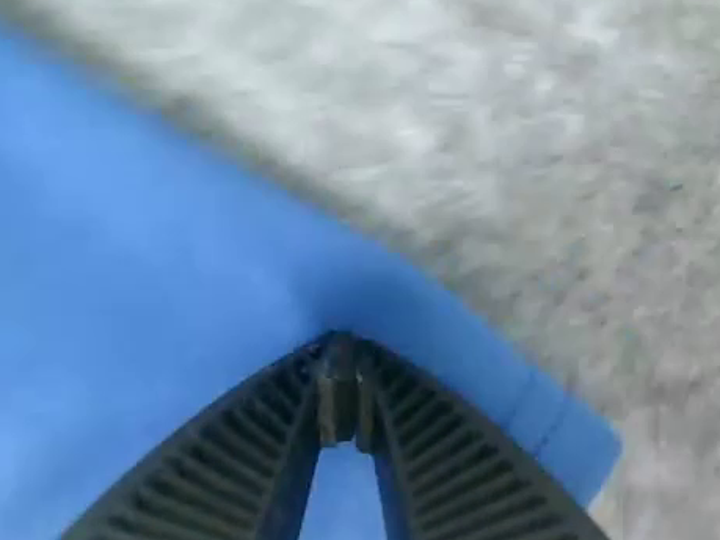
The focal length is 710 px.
Prompt: i need the depth for the blue shirt at (x=76, y=272)
Response: 116 mm.

Prompt: Determine whether the surface at (x=58, y=382) is located at a distance greater than 170 mm from the camera. Write 1 for yes and 0 for no.
Response: 0

Prompt: Depth to the surface at (x=375, y=94), please.
Response: 114 mm.

Prompt: Find the distance between the blue shirt at (x=76, y=272) and the surface at (x=375, y=94).
Response: 56 mm.

Prompt: How far is the surface at (x=322, y=99) from the surface at (x=532, y=193)?
Response: 39 mm.

Prompt: How far is it from the surface at (x=58, y=382) over to the surface at (x=590, y=256)?
Response: 92 mm.

Prompt: Need depth of the surface at (x=532, y=193) from the camera.
Response: 118 mm.

